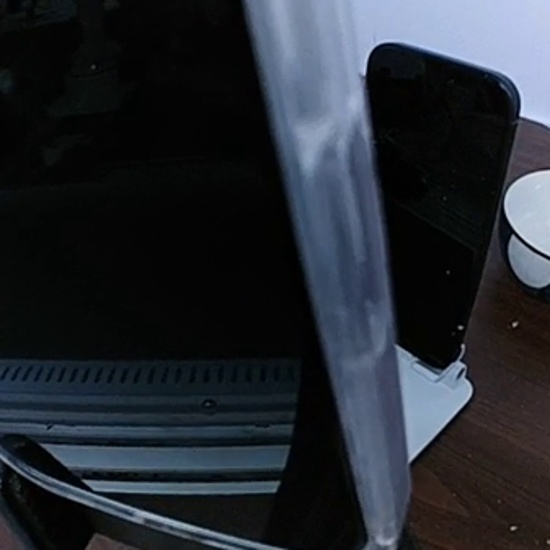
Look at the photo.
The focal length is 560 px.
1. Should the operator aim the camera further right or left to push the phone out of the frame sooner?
left
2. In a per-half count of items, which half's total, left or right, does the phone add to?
right
